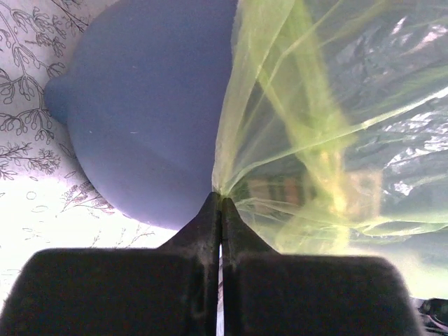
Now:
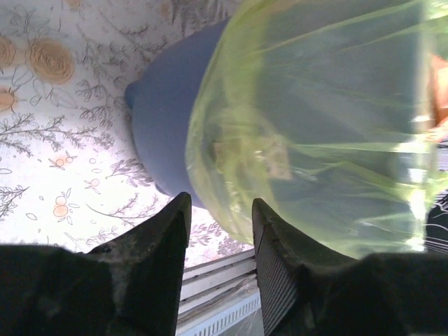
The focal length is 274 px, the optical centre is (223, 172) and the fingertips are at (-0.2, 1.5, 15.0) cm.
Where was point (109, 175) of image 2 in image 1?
[60, 211]
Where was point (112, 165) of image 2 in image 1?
[62, 196]
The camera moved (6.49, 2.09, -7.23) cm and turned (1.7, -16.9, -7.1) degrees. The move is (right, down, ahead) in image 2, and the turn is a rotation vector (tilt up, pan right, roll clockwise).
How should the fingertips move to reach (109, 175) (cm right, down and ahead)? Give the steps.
In image 1: (60, 211)
Lens distortion: small
Without the rotation = (60, 211) rotated by (-1.7, 16.9, 7.1) degrees = (151, 201)
Disparity in x = 151 - 109 = 42 px
Pixels from centre = 151 - 223 = -72 px
Depth = (focal length * move right - pixels from centre * move ahead) / disparity = (274 * 6.49 - (-72) * (-7.23)) / 42 = (1778.26 - 520.56) / 42 = 1257.7 / 42 = 29.9 cm
Right of the camera = (x - centre x) * depth / focal length = (109 - 223) * 29.9 / 274 = -12.4 cm
Down from the camera = (y - centre y) * depth / focal length = (175 - 172) * 29.9 / 274 = 0.3 cm
From the fingertips = (right, down, depth) - fingertips = (-12.4, 0.3, 29.9) - (-0.2, 1.5, 15.0) = (-12.2, -1.2, 14.9) cm
Would closing now pinch that exact spot? no
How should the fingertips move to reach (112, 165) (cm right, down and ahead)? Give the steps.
In image 1: (62, 196)
Lens distortion: small
Without the rotation = (62, 196) rotated by (-1.7, 16.9, 7.1) degrees = (155, 188)
Disparity in x = 155 - 112 = 43 px
Pixels from centre = 155 - 223 = -68 px
Depth = (focal length * move right - pixels from centre * move ahead) / disparity = (274 * 6.49 - (-68) * (-7.23)) / 43 = (1778.26 - 491.64) / 43 = 1286.62 / 43 = 29.9 cm
Right of the camera = (x - centre x) * depth / focal length = (112 - 223) * 29.9 / 274 = -12.1 cm
Down from the camera = (y - centre y) * depth / focal length = (165 - 172) * 29.9 / 274 = -0.8 cm
From the fingertips = (right, down, depth) - fingertips = (-12.1, -0.8, 29.9) - (-0.2, 1.5, 15.0) = (-11.9, -2.3, 14.9) cm
Would closing now pinch that exact spot? no
